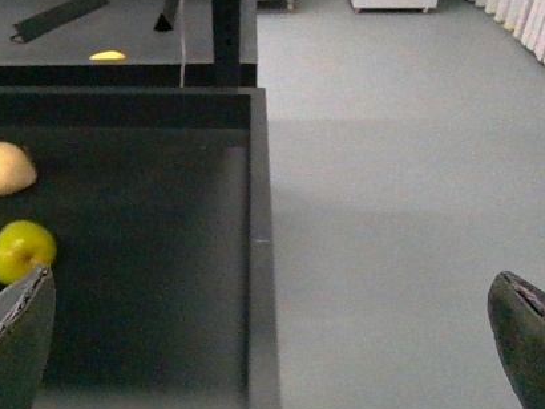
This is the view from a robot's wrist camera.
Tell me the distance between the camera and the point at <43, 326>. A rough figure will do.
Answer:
9 cm.
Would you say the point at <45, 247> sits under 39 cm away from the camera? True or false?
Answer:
False.
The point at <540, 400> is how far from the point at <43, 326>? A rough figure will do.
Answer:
8 cm.
